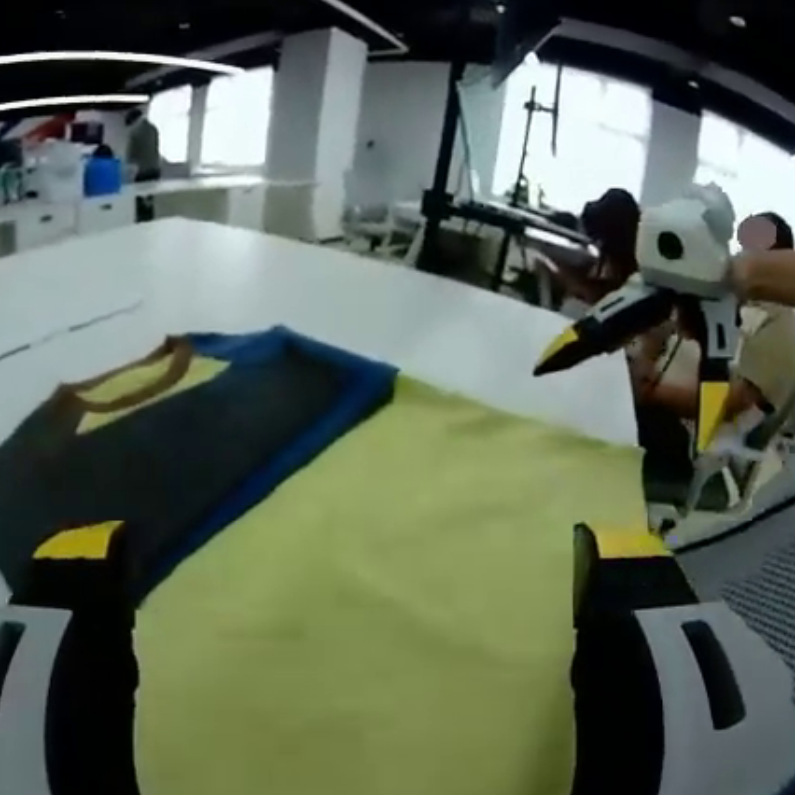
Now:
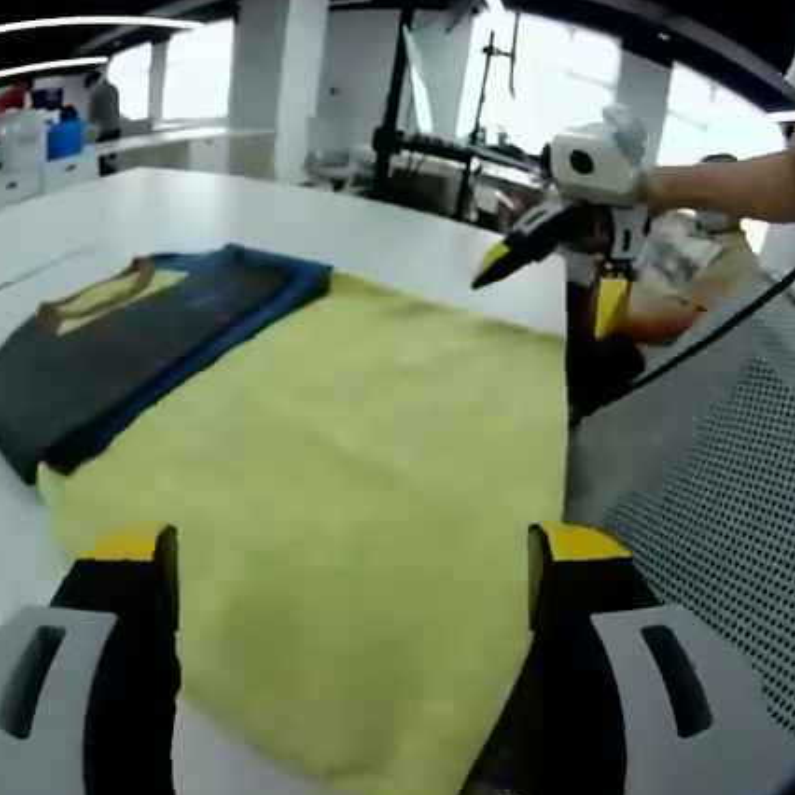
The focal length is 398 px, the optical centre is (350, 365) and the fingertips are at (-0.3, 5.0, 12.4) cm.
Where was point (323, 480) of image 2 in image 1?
[401, 661]
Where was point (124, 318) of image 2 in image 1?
[154, 420]
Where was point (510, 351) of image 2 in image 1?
[590, 475]
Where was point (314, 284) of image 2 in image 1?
[377, 391]
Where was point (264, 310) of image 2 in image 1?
[322, 426]
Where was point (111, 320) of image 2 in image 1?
[139, 420]
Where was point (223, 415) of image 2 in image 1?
[280, 573]
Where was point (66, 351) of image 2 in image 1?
[86, 457]
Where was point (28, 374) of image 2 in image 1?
[41, 484]
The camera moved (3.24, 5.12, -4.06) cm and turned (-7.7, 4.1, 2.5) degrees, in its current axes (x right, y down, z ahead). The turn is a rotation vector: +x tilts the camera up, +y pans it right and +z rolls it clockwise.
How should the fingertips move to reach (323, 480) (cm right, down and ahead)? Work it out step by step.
Same point in image 1: (401, 661)
Lens distortion: too large to triangulate
Depth by eye ≈ 19.9 cm
Right of the camera ≈ -1.4 cm
Down from the camera ≈ 5.9 cm
From the fingertips = (right, down, depth) - fingertips = (-1.4, 5.9, 19.9) - (-0.3, 5.0, 12.4) = (-1.1, 0.9, 7.5) cm
If I closed now, would that point be between the fingertips? no
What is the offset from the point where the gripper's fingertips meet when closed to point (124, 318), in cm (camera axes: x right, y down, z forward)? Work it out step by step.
Same point in image 1: (154, 420)
Lens distortion: too large to triangulate
Depth by eye ≈ 28.7 cm
Right of the camera ≈ -18.6 cm
Down from the camera ≈ -3.9 cm
From the fingertips = (right, down, depth) - fingertips = (-18.6, -3.9, 28.7) - (-0.3, 5.0, 12.4) = (-18.3, -8.9, 16.3) cm
If I closed now, would that point be between the fingertips? no
